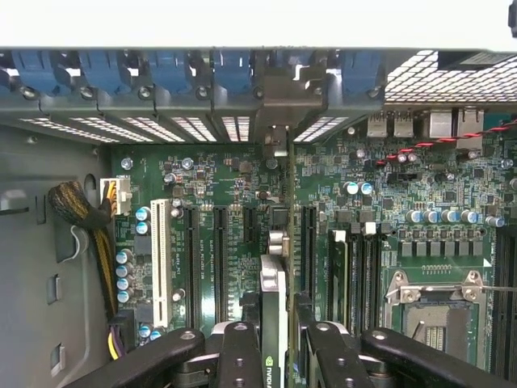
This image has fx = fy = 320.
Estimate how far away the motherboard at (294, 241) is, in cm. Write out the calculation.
Physical size ≈ 28.4 cm
Endpoints: (115, 232), (510, 253)
Size in pixels = √((510 - 115)² + (253 - 232)²) = 396 px
Depth = focal length · physical size / size in pixels = 320 · 28.4 / 396 = 22.9 cm
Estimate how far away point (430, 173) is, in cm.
22.7
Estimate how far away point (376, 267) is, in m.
0.228
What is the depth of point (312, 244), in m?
0.225
